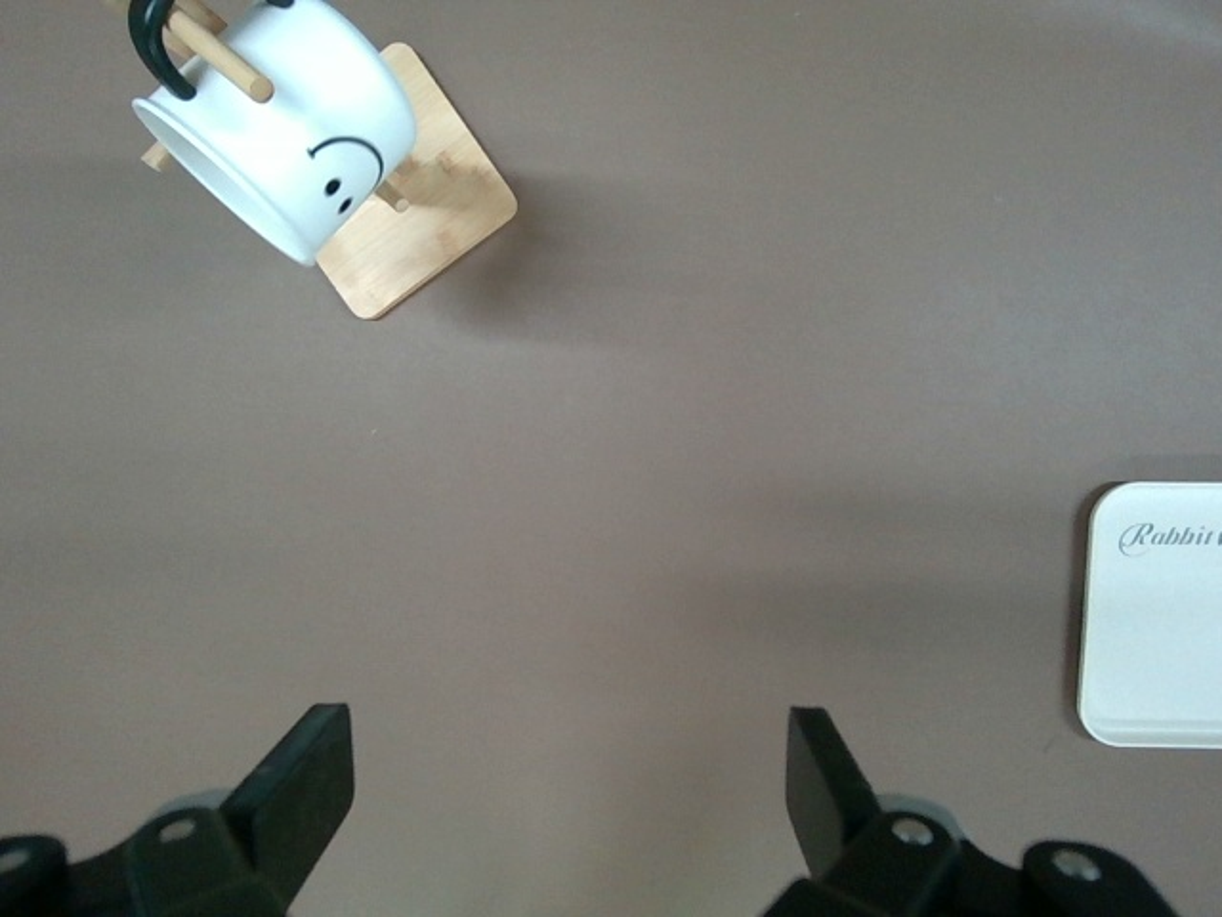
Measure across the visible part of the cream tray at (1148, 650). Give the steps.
Real size ≈ 22.2 cm
Opposite edges: (1147, 482), (1147, 747)
Size in the image = 747 - 482 = 265 px
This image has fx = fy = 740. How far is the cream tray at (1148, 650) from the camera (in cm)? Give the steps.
Depth = focal length * real size / size in the image = 740 * 22.2 / 265 = 62.0 cm
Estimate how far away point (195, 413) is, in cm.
62.0
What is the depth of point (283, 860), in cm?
12.2
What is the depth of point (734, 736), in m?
0.630
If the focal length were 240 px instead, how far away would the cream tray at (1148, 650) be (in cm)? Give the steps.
Depth = focal length * real size / size in the image = 240 * 22.2 / 265 = 20.1 cm
